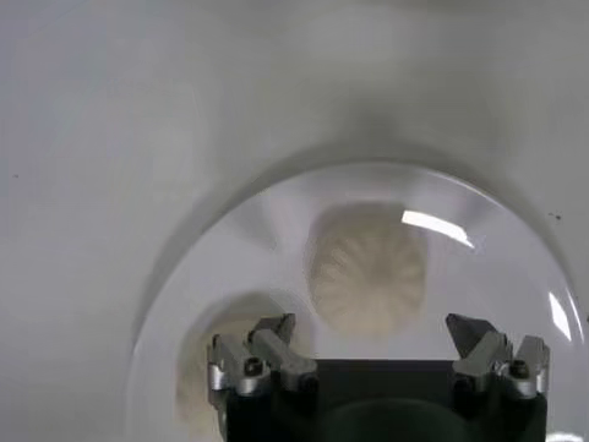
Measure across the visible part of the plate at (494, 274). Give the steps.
Real size ≈ 29.6 cm
Edges: (150, 307), (574, 305)
Size in the image = √((574 − 150)² + (307 − 305)²) = 424 px
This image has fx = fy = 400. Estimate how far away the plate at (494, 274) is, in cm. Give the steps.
Distance = focal length × real size / size in the image = 400 × 29.6 / 424 = 27.9 cm
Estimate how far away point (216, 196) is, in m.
0.275
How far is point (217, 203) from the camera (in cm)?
27.5
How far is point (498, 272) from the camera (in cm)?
29.7
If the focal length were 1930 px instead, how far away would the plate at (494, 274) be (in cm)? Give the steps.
Distance = focal length × real size / size in the image = 1930 × 29.6 / 424 = 134.7 cm
